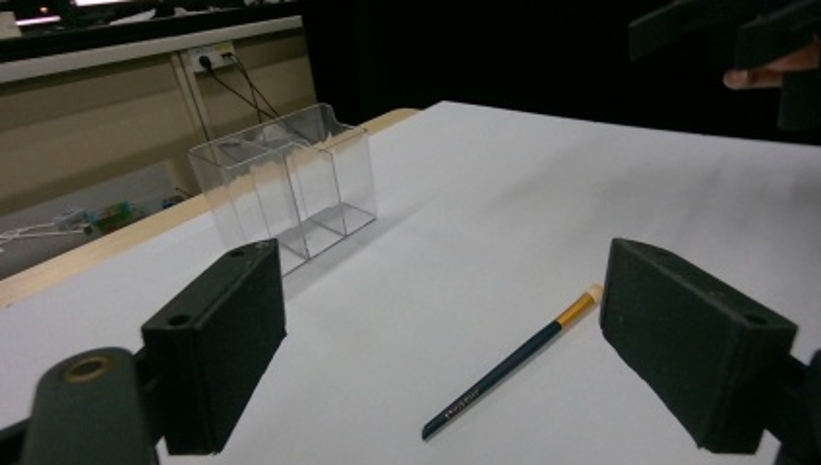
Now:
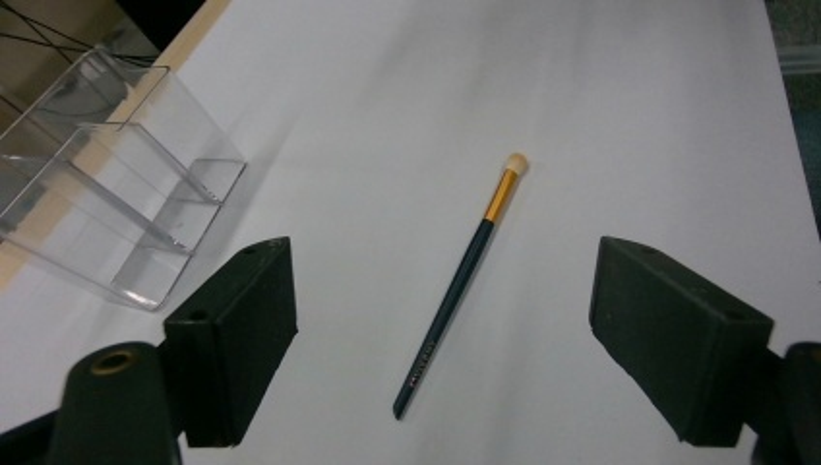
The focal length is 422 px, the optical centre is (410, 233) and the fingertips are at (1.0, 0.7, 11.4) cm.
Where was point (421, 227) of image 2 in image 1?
[498, 309]
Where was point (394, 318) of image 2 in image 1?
[450, 363]
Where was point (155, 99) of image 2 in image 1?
[343, 148]
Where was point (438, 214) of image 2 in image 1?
[516, 305]
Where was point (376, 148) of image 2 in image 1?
[483, 243]
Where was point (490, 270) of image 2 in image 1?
[547, 360]
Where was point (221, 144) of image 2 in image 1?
[367, 197]
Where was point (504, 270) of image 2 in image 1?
[560, 365]
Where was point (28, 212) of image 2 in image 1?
[230, 181]
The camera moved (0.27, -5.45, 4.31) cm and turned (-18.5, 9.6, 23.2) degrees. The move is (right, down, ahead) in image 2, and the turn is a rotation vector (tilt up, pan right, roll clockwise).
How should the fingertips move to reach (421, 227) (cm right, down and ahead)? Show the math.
In image 1: (498, 309)
Lens distortion: small
Corrected for the turn = (498, 309) rotated by (18.5, -9.6, -23.2) degrees = (423, 149)
Parallax in y = 149 − 227 = -78 px
Pixels from centre = 149 − 233 = -84 px
Depth = (focal length × move down − pixels from centre × move ahead) ÷ parallax = (422 × (-5.45) − (-84) × 4.31) ÷ (-78) = (-2299.9 − (-362.04)) ÷ (-78) = -1937.86 ÷ (-78) = 24.8 cm
Right of the camera = (x − centre x) × depth ÷ focal length = (421 − 410) × 24.8 ÷ 422 = 0.6 cm
Down from the camera = (y − centre y) × depth ÷ focal length = (227 − 233) × 24.8 ÷ 422 = -0.4 cm
From the fingertips = (right, down, depth) − fingertips = (0.6, -0.4, 24.8) − (1.0, 0.7, 11.4) = (-0.4, -1.1, 13.4) cm
Between the fingers? no
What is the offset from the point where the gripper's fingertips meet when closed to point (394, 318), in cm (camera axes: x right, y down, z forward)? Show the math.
In image 1: (450, 363)
Lens distortion: small
Corrected for the turn = (450, 363) rotated by (18.5, -9.6, -23.2) degrees = (399, 215)
Parallax in y = 215 − 318 = -103 px
Pixels from centre = 215 − 233 = -18 px
Depth = (focal length × move down − pixels from centre × move ahead) ÷ parallax = (422 × (-5.45) − (-18) × 4.31) ÷ (-103) = (-2299.9 − (-77.58)) ÷ (-103) = -2222.32 ÷ (-103) = 21.6 cm
Right of the camera = (x − centre x) × depth ÷ focal length = (394 − 410) × 21.6 ÷ 422 = -0.8 cm
Down from the camera = (y − centre y) × depth ÷ focal length = (318 − 233) × 21.6 ÷ 422 = 4.4 cm
From the fingertips = (right, down, depth) − fingertips = (-0.8, 4.4, 21.6) − (1.0, 0.7, 11.4) = (-1.8, 3.7, 10.2) cm
Between the fingers? no
